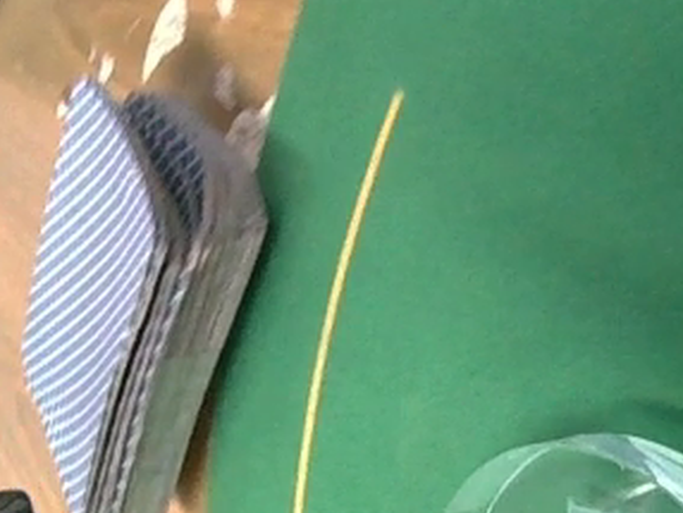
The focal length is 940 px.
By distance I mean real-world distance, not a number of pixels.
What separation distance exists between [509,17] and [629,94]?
25mm

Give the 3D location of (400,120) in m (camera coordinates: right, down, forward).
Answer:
(0.010, -0.023, 0.153)

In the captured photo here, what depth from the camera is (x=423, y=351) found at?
14.8 cm

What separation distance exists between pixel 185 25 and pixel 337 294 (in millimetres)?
92

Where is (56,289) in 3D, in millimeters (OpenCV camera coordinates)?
(-66, 7, 224)

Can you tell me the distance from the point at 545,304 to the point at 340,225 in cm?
5.1

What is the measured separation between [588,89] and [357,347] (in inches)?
2.56

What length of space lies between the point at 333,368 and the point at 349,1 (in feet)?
0.215

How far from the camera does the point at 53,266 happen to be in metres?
0.224

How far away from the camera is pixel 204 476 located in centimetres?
21.6

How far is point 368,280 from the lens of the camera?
0.161 meters

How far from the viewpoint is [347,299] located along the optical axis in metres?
0.166

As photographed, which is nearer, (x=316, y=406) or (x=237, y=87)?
(x=316, y=406)

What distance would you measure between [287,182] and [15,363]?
7.54 inches

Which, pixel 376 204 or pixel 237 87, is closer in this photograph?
pixel 376 204

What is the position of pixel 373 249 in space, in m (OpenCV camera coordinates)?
(0.006, -0.001, 0.159)

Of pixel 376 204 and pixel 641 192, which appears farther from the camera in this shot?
pixel 376 204

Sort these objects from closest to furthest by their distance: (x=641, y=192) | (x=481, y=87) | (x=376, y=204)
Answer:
(x=641, y=192)
(x=481, y=87)
(x=376, y=204)

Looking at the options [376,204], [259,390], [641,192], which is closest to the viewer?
[641,192]

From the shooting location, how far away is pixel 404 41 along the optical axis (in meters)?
0.152

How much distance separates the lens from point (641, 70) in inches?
4.44

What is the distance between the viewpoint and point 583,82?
121mm

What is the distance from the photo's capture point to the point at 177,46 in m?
0.228
